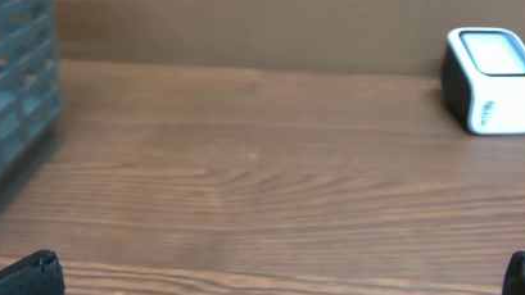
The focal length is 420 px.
Measured only along the gripper's pointing direction, how far away from the fingertips is the small white barcode scanner, in millimeters? Answer: The small white barcode scanner is 350 millimeters ahead.
Tell me the sideways distance I'd have to cover to line up with the small white barcode scanner. Answer in millimeters. Answer: Best guess: 237 millimeters right.
